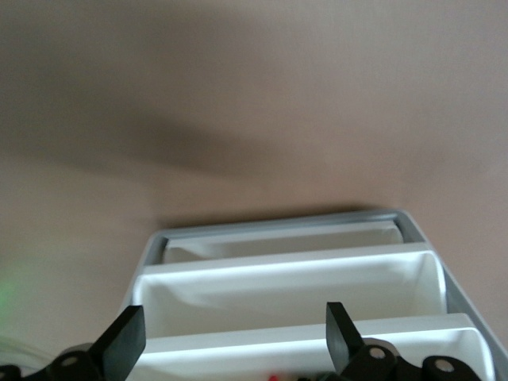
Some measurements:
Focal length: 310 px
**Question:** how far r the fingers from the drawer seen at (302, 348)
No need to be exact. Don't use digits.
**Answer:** three inches

